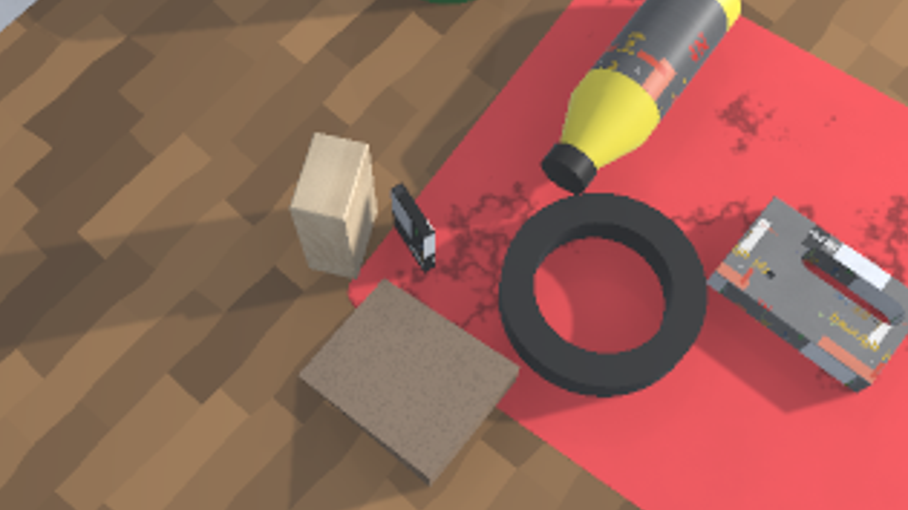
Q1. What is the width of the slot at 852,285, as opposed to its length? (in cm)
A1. 1.5

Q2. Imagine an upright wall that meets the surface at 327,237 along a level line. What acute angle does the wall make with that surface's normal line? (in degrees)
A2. 90

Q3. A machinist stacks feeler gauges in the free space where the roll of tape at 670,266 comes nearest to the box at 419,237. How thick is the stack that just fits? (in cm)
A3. 3.8

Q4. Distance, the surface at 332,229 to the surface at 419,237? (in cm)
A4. 5.2

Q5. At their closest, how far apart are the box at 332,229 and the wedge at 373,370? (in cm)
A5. 1.1

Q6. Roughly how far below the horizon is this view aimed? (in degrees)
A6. 69

